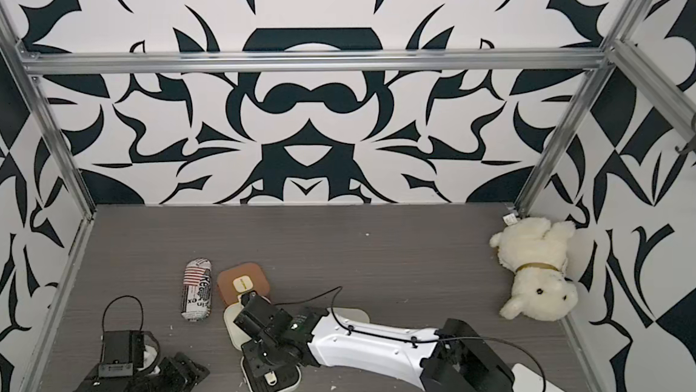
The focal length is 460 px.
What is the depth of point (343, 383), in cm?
92.2
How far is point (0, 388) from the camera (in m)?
0.91
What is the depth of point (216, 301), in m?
1.03
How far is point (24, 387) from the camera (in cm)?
97.0
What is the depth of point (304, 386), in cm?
91.7
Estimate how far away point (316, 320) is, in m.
0.67
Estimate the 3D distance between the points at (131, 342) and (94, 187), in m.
0.67
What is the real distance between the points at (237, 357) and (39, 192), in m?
0.59
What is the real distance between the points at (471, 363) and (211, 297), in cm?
61.8
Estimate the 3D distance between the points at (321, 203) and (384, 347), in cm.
73.9
